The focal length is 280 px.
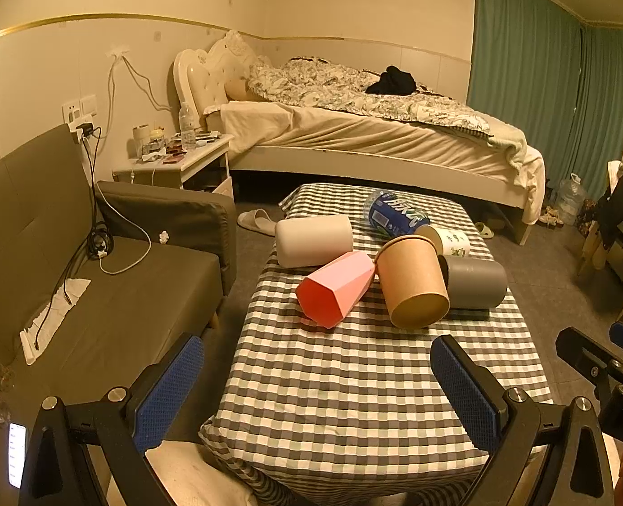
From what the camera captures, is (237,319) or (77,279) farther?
(237,319)

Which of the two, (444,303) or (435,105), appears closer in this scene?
(444,303)

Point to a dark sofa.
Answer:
[56,265]

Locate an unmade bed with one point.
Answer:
[370,121]

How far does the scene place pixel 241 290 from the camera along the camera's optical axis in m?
1.041

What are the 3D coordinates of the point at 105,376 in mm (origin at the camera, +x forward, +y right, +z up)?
(419, -434, -256)

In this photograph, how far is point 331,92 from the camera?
1.424 metres

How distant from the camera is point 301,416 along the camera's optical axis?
0.757 ft

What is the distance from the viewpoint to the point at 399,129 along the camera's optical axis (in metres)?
1.209

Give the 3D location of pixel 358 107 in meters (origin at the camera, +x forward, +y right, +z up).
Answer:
(1.274, 0.239, 0.753)

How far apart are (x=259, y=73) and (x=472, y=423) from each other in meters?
1.822

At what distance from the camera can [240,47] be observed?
162.0 centimetres

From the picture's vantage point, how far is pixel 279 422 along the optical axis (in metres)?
0.225

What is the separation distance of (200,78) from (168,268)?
1.162 meters

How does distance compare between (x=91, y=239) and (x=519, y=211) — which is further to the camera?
(x=519, y=211)

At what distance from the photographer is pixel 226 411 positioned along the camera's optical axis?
22.8cm

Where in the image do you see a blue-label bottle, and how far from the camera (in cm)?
(392,215), 43.5 cm

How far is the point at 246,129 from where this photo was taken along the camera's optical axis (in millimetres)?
1313

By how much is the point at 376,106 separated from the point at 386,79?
657mm

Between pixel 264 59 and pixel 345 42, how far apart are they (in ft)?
2.607
